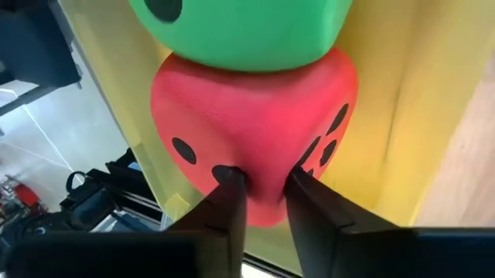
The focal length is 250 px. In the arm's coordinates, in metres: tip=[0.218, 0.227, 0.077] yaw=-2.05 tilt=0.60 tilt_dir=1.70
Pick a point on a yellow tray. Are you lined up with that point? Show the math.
Yellow tray: at (416, 42)
Where the gripper would land if lowered straight down: (270, 181)
Gap right in the picture ≈ 0.037 m
Gap up in the picture ≈ 0.044 m
Picture right, in the arm's axes = (cos(yaw), sin(yaw)) = (cos(-2.05), sin(-2.05)) = (-0.461, -0.887)
Picture up, in the arm's axes = (-sin(yaw), cos(yaw)) = (0.887, -0.461)
Move = gap right × picture right + gap up × picture up = 0.037 × (-0.461, -0.887) + 0.044 × (0.887, -0.461) = (0.022, -0.053) m
Goal = tip + move = (0.218, 0.227) + (0.022, -0.053) = (0.240, 0.174) m
Length of the move = √(0.022² + (-0.053)²) = 0.057 m
Lined up (within 0.02 m)? 0.057 ≥ 0.02, so no
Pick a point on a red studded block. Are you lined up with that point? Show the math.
Red studded block: at (258, 123)
Where the gripper would land if lowered straight down: (270, 181)
Gap right in the picture ≈ -0.005 m
Gap up in the picture ≈ 0.031 m
Picture right, in the arm's axes = (cos(yaw), sin(yaw)) = (cos(-2.05), sin(-2.05)) = (-0.461, -0.887)
Picture up, in the arm's axes = (-sin(yaw), cos(yaw)) = (0.887, -0.461)
Move = gap right × picture right + gap up × picture up = -0.005 × (-0.461, -0.887) + 0.031 × (0.887, -0.461) = (0.030, -0.010) m
Goal = tip + move = (0.218, 0.227) + (0.030, -0.010) = (0.248, 0.217) m
Length of the move = √(0.030² + (-0.010)²) = 0.032 m
Lined up (within 0.02 m)? 0.032 ≥ 0.02, so no
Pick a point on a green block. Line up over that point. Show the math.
Green block: at (260, 35)
Where the gripper would land if lowered straight down: (270, 181)
Gap right in the picture ≈ -0.009 m
Gap up in the picture ≈ 0.059 m
Picture right, in the arm's axes = (cos(yaw), sin(yaw)) = (cos(-2.05), sin(-2.05)) = (-0.461, -0.887)
Picture up, in the arm's axes = (-sin(yaw), cos(yaw)) = (0.887, -0.461)
Move = gap right × picture right + gap up × picture up = -0.009 × (-0.461, -0.887) + 0.059 × (0.887, -0.461) = (0.056, -0.019) m
Goal = tip + move = (0.218, 0.227) + (0.056, -0.019) = (0.274, 0.208) m
Length of the move = √(0.056² + (-0.019)²) = 0.059 m
Lined up already (within 0.02 m)? 0.059 ≥ 0.02, so no
